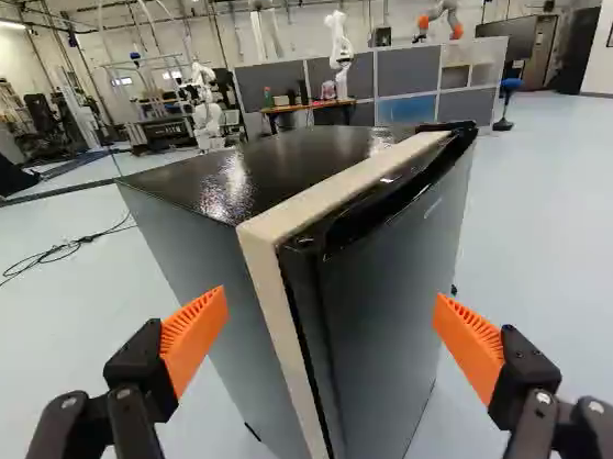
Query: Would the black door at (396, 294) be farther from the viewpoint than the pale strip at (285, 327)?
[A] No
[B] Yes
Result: B
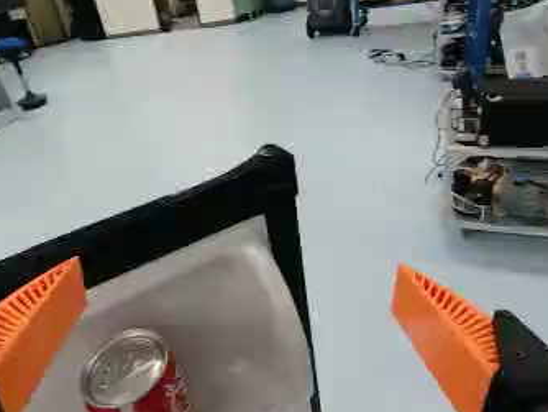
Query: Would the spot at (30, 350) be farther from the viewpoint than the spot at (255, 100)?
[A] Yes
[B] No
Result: B
